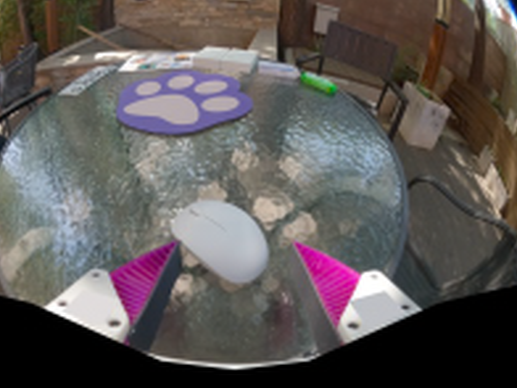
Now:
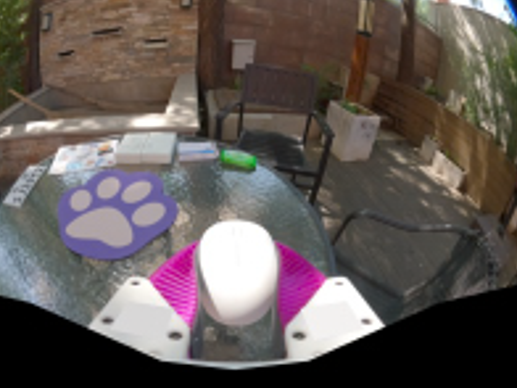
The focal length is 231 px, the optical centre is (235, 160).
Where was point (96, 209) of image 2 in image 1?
[163, 95]
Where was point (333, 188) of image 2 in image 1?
hidden
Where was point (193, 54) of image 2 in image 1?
[276, 10]
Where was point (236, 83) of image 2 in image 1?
[316, 46]
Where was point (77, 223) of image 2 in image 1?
[140, 104]
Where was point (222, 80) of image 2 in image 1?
[303, 40]
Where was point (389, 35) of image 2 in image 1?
[464, 35]
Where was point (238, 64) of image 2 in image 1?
[320, 28]
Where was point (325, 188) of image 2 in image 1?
hidden
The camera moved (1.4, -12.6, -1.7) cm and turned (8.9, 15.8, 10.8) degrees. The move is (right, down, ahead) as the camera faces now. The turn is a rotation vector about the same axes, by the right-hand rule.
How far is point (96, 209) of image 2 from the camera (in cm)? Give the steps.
Match in image 1: (163, 95)
Lens distortion: too large to triangulate
Depth ≈ 40.3 cm
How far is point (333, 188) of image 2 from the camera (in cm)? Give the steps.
Match in image 1: hidden, so can't triangulate
Depth ≈ 185.8 cm
